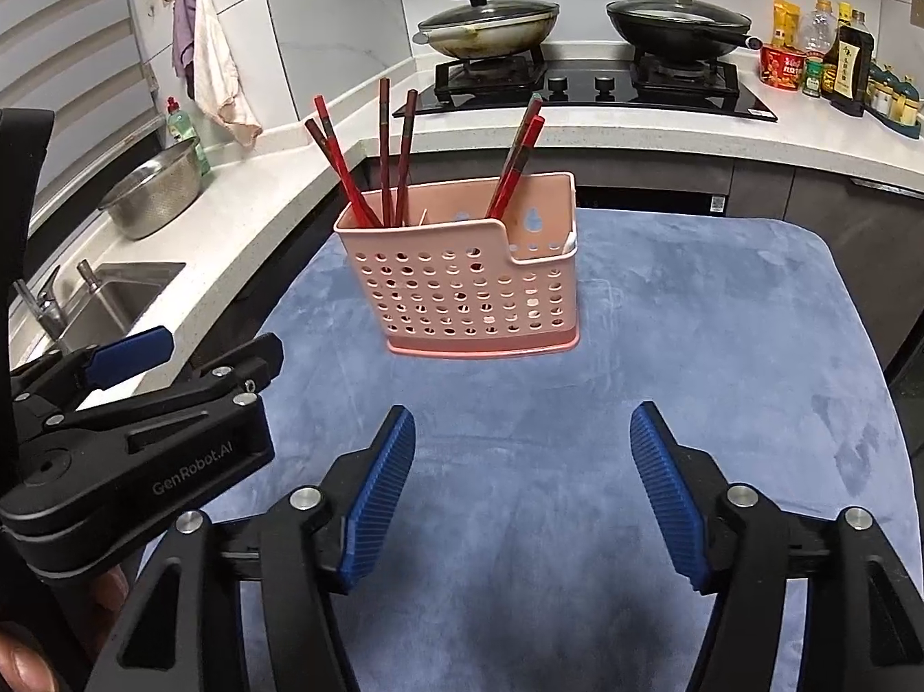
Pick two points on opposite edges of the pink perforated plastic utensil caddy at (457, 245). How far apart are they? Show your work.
Real size ≈ 16.0 cm
Opposite edges: (452, 181), (466, 357)
Apparent size = √((466 - 452)² + (357 - 181)²) = 177 px
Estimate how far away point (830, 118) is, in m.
0.687
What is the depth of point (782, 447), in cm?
28.8
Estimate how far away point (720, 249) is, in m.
0.469
